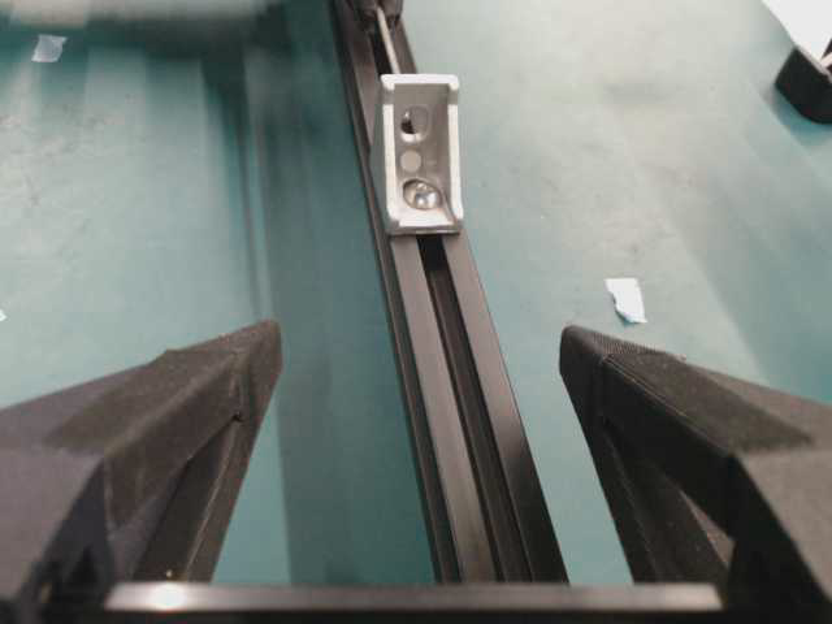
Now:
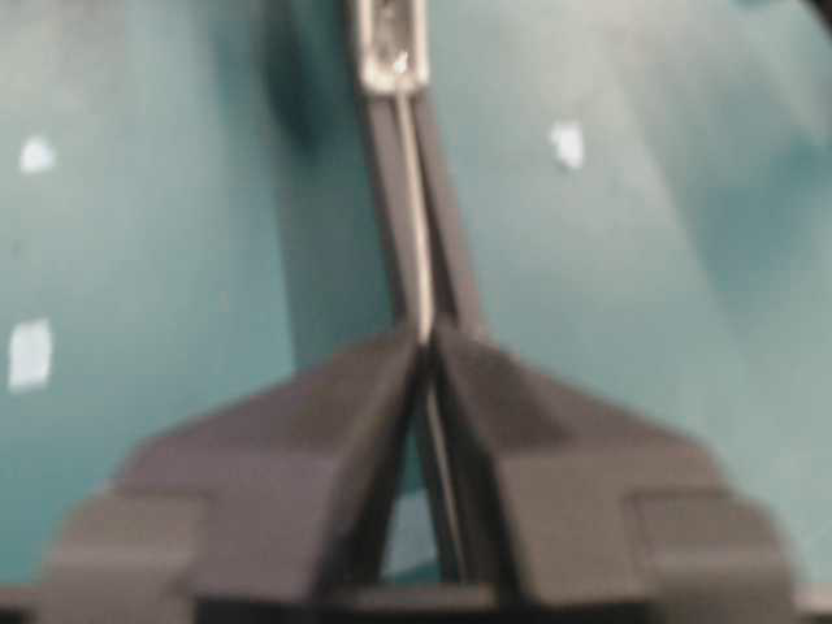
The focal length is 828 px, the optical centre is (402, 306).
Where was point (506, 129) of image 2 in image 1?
[551, 276]
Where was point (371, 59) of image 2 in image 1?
[394, 189]
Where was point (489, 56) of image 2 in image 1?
[528, 197]
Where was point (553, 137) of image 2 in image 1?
[607, 284]
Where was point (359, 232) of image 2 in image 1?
[377, 396]
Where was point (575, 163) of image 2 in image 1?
[636, 315]
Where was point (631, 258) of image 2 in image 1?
hidden
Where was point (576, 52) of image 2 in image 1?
[626, 193]
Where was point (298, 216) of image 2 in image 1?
[302, 376]
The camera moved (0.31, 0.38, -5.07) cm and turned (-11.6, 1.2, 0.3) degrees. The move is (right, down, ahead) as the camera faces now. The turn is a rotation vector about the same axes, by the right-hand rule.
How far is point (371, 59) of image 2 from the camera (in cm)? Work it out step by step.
Match in image 1: (394, 189)
Lens distortion: small
Corrected for the turn = (394, 189) rotated by (11.6, -1.2, -0.3) degrees = (375, 10)
Disparity in y = 10 - 59 = -49 px
Pixels from centre = 10 - 306 = -296 px
Depth = (focal length × move down - pixels from centre × move ahead) / disparity = (828 × 0.38 - (-296) × (-5.07)) / (-49) = (314.64 - 1500.72) / (-49) = -1186.08 / (-49) = 24.2 cm
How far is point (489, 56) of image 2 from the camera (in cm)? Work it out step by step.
Match in image 1: (528, 197)
Lens distortion: small
Corrected for the turn = (528, 197) rotated by (11.6, -1.2, -0.3) degrees = (515, 19)
Disparity in y = 19 - 56 = -37 px
Pixels from centre = 19 - 306 = -287 px
Depth = (focal length × move down - pixels from centre × move ahead) / disparity = (828 × 0.38 - (-287) × (-5.07)) / (-37) = (314.64 - 1455.09) / (-37) = -1140.45 / (-37) = 30.8 cm
